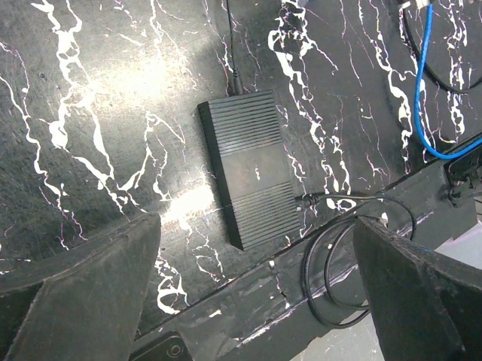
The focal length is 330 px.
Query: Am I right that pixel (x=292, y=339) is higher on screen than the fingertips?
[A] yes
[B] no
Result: [B] no
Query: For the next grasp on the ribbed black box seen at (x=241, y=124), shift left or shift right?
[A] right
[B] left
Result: [B] left
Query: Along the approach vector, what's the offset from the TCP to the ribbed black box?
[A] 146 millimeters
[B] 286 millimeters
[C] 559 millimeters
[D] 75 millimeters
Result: [A] 146 millimeters
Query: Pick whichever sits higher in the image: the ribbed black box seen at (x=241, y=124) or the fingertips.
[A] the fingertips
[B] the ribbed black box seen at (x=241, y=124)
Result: [B] the ribbed black box seen at (x=241, y=124)
